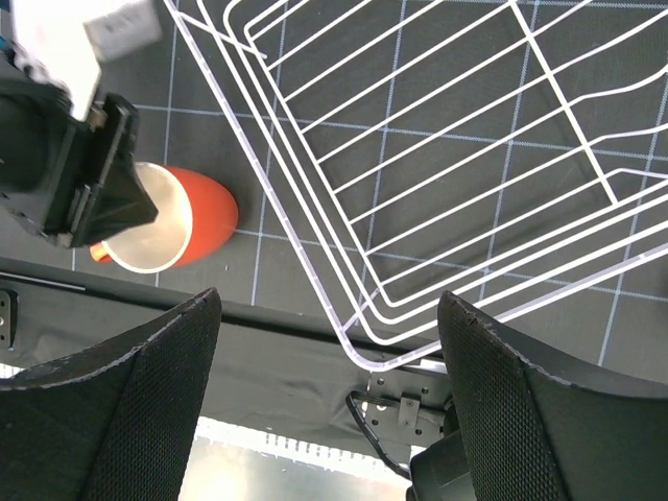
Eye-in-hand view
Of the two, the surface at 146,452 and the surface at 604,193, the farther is the surface at 604,193.
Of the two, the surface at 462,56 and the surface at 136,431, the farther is the surface at 462,56.
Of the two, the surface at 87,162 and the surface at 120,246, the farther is the surface at 120,246.
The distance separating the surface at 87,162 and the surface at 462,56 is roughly 289mm.
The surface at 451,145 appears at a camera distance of 344mm.
